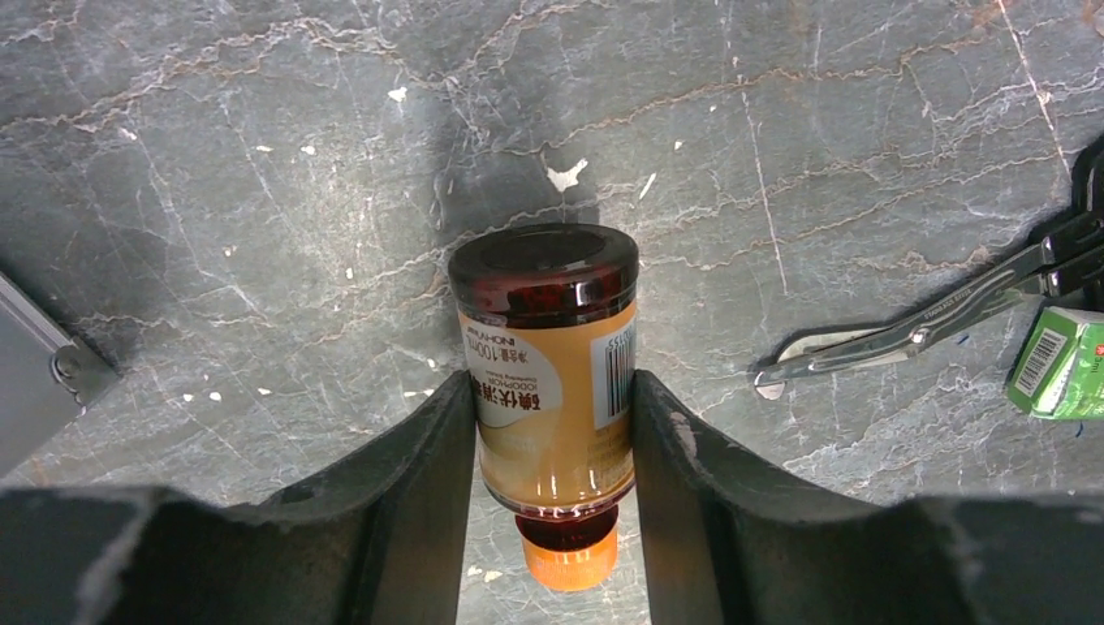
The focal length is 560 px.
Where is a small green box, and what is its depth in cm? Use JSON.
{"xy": [1056, 384], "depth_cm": 17.9}
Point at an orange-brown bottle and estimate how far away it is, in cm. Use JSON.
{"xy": [542, 279], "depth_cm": 11.6}
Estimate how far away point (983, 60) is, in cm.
15.2
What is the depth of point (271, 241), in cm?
14.6
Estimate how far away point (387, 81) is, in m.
0.135
